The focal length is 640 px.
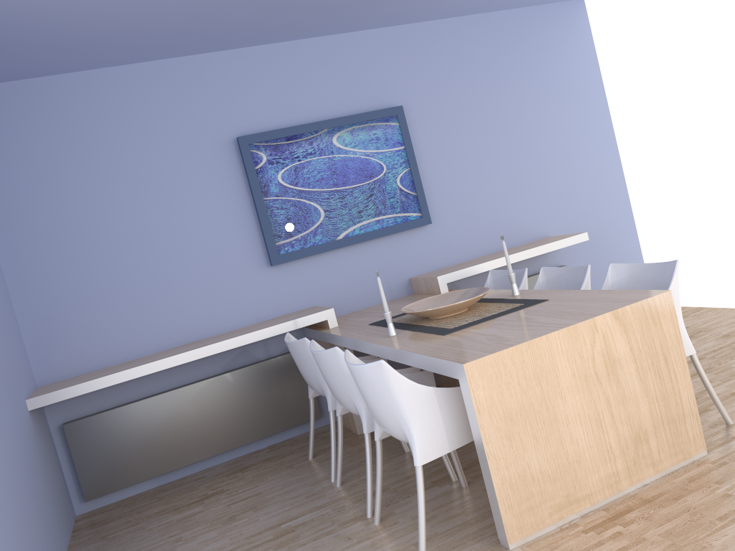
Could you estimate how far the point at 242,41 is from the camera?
425 cm

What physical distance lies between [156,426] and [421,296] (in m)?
1.96

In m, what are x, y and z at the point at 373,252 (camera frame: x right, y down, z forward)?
(0.04, -0.17, 4.68)

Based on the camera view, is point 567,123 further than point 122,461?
Yes

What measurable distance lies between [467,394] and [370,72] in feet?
10.1

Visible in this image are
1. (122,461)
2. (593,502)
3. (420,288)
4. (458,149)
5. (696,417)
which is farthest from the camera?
(458,149)

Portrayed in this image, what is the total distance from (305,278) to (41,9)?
2.24m

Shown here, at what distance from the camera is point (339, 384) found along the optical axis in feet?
9.85

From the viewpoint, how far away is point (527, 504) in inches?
93.5

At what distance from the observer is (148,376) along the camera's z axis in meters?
4.13

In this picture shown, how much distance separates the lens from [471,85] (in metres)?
4.99

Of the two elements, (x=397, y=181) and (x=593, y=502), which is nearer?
(x=593, y=502)

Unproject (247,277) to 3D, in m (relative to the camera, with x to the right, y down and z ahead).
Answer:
(-0.82, 0.01, 4.36)

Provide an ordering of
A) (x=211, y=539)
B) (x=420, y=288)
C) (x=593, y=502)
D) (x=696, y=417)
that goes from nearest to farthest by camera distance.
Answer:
(x=593, y=502), (x=696, y=417), (x=211, y=539), (x=420, y=288)

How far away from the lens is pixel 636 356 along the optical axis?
2561 millimetres

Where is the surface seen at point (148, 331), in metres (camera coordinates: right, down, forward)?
(-1.42, 0.37, 4.14)

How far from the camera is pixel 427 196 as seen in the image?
4840mm

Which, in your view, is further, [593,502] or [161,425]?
[161,425]

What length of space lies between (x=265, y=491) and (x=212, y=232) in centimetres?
174

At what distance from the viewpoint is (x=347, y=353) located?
275cm

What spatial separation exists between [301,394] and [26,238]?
6.58 feet

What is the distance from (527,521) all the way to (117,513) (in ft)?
8.57

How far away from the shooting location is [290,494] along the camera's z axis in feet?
11.2
